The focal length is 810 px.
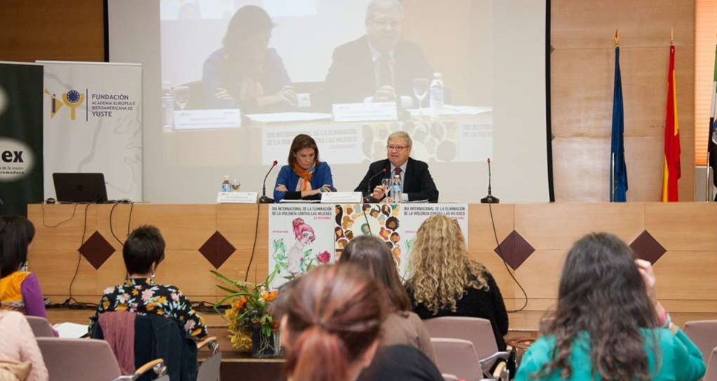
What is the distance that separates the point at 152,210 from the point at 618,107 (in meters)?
4.24

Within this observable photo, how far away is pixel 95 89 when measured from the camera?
7.81 meters

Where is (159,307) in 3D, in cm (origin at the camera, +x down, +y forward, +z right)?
(48, 327, -81)

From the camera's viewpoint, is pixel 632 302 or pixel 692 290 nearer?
pixel 632 302

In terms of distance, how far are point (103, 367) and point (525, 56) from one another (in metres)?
5.65

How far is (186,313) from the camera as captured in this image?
3.36m

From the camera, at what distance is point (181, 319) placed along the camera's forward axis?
131 inches

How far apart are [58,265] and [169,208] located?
95 centimetres

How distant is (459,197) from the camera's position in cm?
760

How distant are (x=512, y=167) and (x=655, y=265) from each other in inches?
87.0

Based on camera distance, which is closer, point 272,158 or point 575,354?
point 575,354

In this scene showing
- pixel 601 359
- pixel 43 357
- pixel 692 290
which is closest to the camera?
pixel 601 359

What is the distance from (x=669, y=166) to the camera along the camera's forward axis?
289 inches

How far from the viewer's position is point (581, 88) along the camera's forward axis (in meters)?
7.73

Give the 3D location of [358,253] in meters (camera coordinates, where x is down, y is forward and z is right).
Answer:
(0.20, 2.57, 0.00)

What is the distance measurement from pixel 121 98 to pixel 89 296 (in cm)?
254

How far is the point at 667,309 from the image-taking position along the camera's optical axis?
558 centimetres

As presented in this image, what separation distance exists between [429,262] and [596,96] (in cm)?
469

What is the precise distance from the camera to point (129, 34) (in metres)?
8.11

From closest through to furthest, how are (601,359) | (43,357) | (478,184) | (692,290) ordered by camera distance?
1. (601,359)
2. (43,357)
3. (692,290)
4. (478,184)

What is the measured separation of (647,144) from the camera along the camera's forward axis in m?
7.68

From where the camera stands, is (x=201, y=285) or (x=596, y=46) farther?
(x=596, y=46)

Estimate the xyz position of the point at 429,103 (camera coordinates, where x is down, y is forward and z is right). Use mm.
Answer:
(-819, 7635, 665)
